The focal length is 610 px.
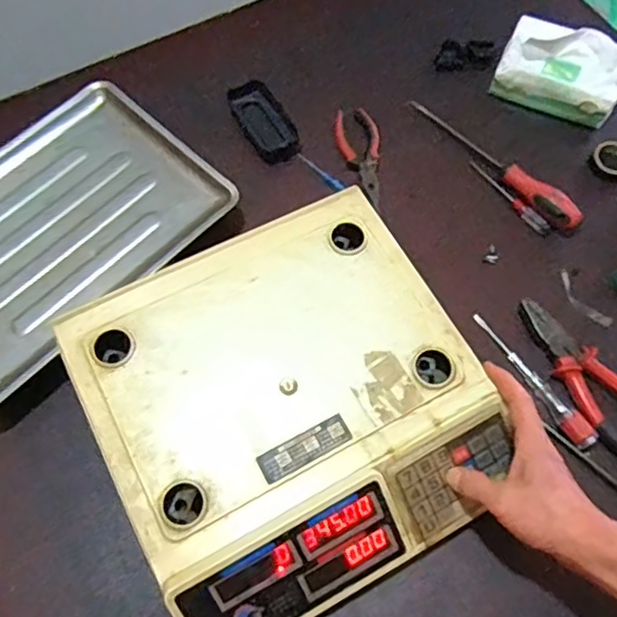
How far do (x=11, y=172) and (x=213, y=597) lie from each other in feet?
1.708

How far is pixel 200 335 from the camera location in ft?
1.780

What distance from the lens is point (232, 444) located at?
1.650ft

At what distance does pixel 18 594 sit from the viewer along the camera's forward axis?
0.536 metres

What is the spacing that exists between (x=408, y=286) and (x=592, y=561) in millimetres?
266

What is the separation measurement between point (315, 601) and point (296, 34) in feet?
2.420

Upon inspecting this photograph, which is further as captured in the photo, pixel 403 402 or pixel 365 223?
pixel 365 223

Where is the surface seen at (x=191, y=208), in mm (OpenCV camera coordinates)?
(-127, -109, 664)

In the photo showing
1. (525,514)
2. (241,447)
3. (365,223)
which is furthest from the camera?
(365,223)

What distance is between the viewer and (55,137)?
0.712 meters

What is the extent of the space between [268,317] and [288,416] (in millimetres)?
94

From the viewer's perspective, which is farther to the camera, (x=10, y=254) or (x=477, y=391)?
(x=10, y=254)

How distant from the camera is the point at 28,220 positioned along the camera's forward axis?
0.671 metres

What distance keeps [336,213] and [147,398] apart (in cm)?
25.3

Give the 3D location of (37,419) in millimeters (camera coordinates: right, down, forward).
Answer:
(-277, 113, 621)

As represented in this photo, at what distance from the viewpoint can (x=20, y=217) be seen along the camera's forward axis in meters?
0.673

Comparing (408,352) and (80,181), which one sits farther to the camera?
(80,181)

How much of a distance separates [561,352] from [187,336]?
1.190 ft

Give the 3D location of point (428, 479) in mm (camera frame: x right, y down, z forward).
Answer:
(102, 145, 515)

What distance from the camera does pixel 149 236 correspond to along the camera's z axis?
653 mm

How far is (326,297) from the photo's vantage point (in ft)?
1.851

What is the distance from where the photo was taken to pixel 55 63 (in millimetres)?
1494

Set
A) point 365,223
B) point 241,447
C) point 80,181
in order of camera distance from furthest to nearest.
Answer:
point 80,181 > point 365,223 > point 241,447
